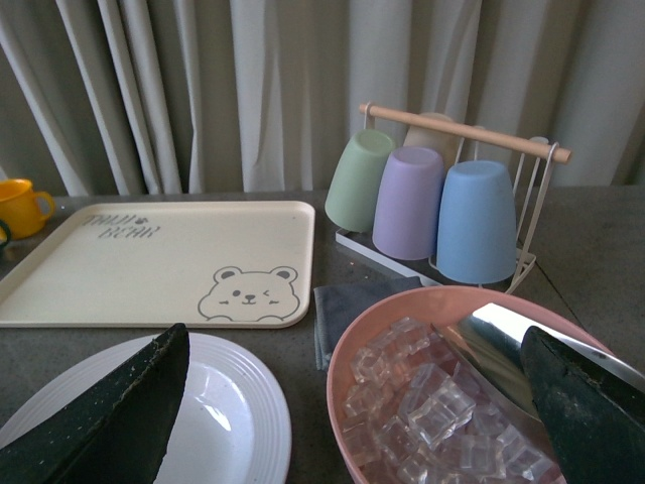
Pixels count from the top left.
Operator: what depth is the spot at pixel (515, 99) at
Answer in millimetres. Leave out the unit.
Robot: 600
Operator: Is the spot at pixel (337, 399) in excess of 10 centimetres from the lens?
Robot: yes
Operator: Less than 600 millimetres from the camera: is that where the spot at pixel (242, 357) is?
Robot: yes
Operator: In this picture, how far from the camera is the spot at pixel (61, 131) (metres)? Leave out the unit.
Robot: 0.641
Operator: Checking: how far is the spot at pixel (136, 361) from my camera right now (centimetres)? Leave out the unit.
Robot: 8.2
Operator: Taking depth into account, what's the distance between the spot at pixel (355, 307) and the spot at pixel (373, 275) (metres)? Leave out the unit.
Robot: 0.078
